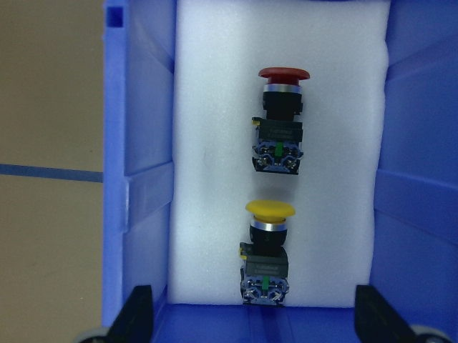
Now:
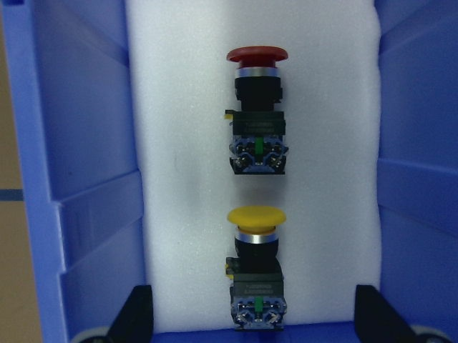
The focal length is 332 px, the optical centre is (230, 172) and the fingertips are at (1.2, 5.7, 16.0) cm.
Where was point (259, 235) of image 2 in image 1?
[272, 224]
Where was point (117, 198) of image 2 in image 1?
[158, 182]
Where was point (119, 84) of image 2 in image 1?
[166, 88]
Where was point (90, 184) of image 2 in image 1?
[145, 167]
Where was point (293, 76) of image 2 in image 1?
[312, 93]
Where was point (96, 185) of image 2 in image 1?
[148, 169]
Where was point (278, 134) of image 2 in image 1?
[296, 141]
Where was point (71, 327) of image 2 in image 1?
[125, 281]
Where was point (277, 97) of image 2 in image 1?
[297, 110]
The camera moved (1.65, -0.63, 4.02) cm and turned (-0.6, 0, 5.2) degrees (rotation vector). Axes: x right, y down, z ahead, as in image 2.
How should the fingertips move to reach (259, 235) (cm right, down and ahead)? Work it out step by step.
Same point in image 1: (272, 224)
Lens distortion: small
With the camera's turn undone = (272, 224) rotated by (0.6, 0, -5.2) degrees = (276, 216)
Disparity in y = 216 - 235 = -19 px
Pixels from centre = 216 - 172 = 44 px
Depth = (focal length * move down - pixels from centre * move ahead) / disparity = (332 * (-0.63) - 44 * 4.02) / (-19) = (-209.16 - 176.88) / (-19) = -386.04 / (-19) = 20.3 cm
Right of the camera = (x - centre x) * depth / focal length = (259 - 230) * 20.3 / 332 = 1.8 cm
Down from the camera = (y - centre y) * depth / focal length = (235 - 172) * 20.3 / 332 = 3.9 cm
From the fingertips = (right, down, depth) - fingertips = (1.8, 3.9, 20.3) - (1.2, 5.7, 16.0) = (0.6, -1.8, 4.3) cm
Between the fingers? no
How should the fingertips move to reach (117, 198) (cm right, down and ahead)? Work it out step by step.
Same point in image 1: (158, 182)
Lens distortion: small
With the camera's turn undone = (158, 182) rotated by (0.6, 0, -5.2) degrees = (159, 185)
Disparity in x = 159 - 117 = 42 px
Pixels from centre = 159 - 230 = -71 px
Depth = (focal length * move right - pixels from centre * move ahead) / disparity = (332 * 1.65 - (-71) * 4.02) / 42 = (547.8 - (-285.42)) / 42 = 833.22 / 42 = 19.8 cm
Right of the camera = (x - centre x) * depth / focal length = (117 - 230) * 19.8 / 332 = -6.7 cm
Down from the camera = (y - centre y) * depth / focal length = (198 - 172) * 19.8 / 332 = 1.6 cm
From the fingertips = (right, down, depth) - fingertips = (-6.7, 1.6, 19.8) - (1.2, 5.7, 16.0) = (-7.9, -4.1, 3.8) cm
Between the fingers? no
